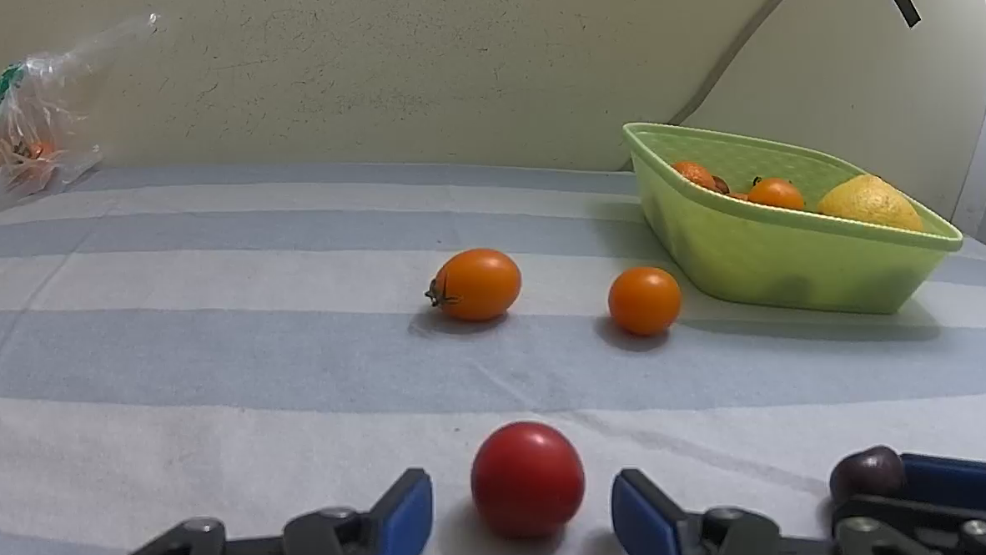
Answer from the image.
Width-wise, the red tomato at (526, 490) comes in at 2.9 centimeters.
